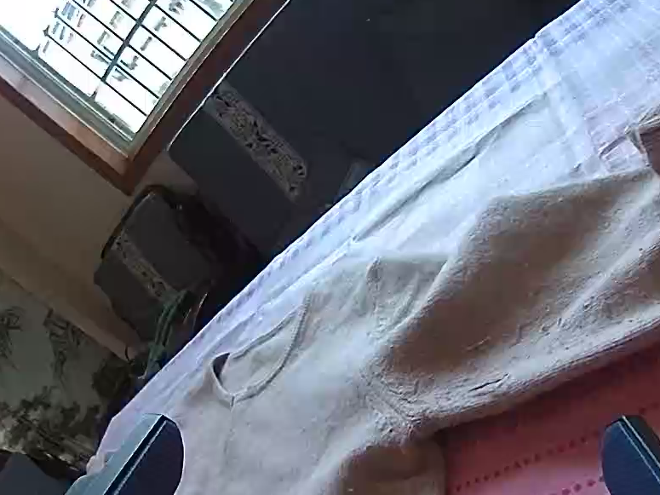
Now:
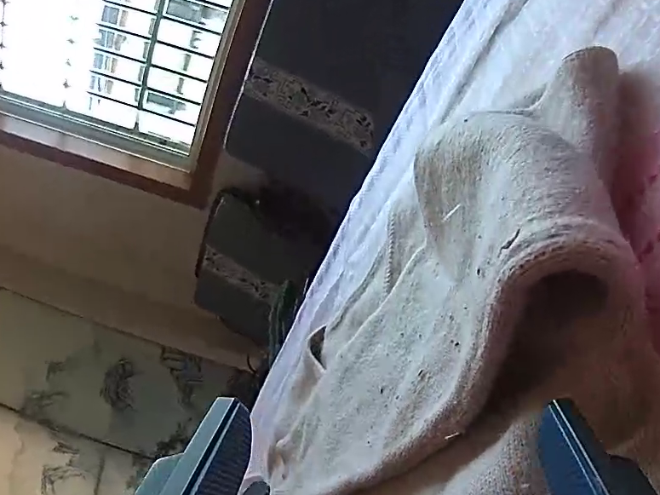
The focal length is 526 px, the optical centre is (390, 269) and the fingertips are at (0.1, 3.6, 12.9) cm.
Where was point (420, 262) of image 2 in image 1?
[319, 341]
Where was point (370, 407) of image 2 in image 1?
[259, 429]
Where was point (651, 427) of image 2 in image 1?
[422, 478]
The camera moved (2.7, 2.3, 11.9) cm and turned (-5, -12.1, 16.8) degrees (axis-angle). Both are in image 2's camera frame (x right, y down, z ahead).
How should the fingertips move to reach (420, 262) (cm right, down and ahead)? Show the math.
In image 1: (319, 341)
Lens distortion: too large to triangulate
Depth by eye ≈ 28.8 cm
Right of the camera = (x − centre x) × depth / focal length = (420 − 390) × 28.8 / 526 = 1.6 cm
Down from the camera = (y − centre y) × depth / focal length = (262 − 269) × 28.8 / 526 = -0.4 cm
Offset = (right, down, depth) − fingertips = (1.6, -0.4, 28.8) − (0.1, 3.6, 12.9) = (1.5, -4.0, 15.9) cm
Between the fingers? no
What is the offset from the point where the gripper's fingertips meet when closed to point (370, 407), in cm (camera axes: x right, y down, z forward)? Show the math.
In image 1: (259, 429)
Lens distortion: too large to triangulate
Depth by eye ≈ 27.9 cm
Right of the camera ≈ -1.1 cm
Down from the camera ≈ 7.5 cm
Offset = (right, down, depth) − fingertips = (-1.1, 7.5, 27.9) − (0.1, 3.6, 12.9) = (-1.2, 3.9, 15.0) cm
Between the fingers? no
